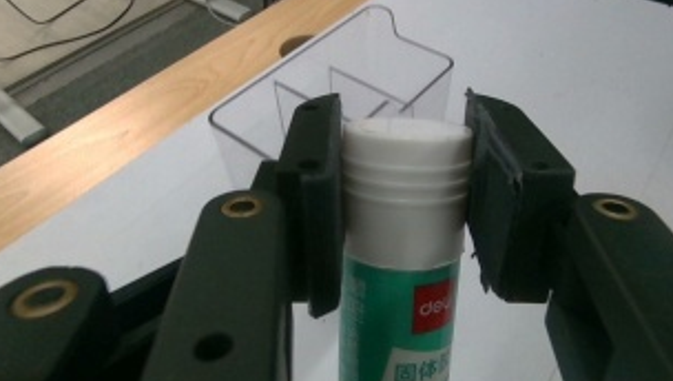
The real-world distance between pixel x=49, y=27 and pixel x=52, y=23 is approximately 3.1cm.
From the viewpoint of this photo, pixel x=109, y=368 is 6.7cm away.
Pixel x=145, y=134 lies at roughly 39.6cm from the camera.
